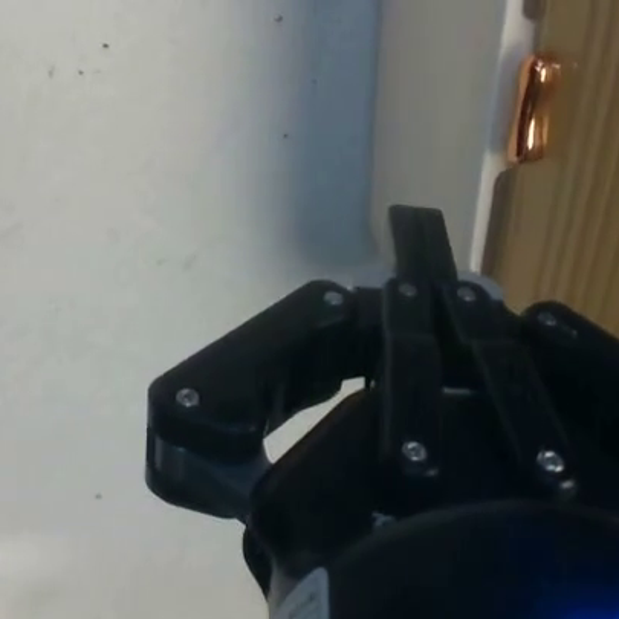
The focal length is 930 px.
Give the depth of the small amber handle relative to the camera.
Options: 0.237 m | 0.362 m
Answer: 0.362 m
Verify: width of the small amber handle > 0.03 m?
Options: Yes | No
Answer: No
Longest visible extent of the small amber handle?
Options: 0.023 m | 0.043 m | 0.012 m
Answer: 0.043 m
